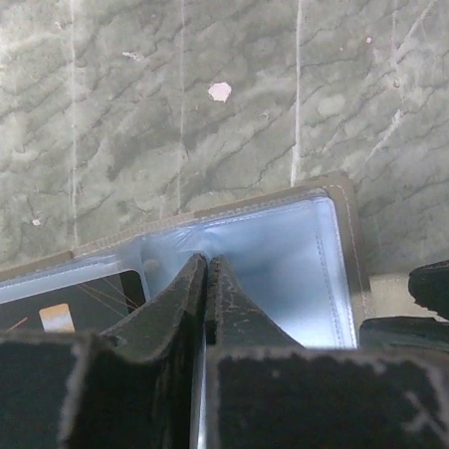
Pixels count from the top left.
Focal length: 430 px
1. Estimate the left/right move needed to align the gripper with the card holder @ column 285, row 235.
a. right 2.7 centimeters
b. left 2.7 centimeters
a.
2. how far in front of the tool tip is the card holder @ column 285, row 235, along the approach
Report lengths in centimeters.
1.1 centimeters
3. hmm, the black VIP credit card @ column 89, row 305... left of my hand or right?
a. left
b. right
a.
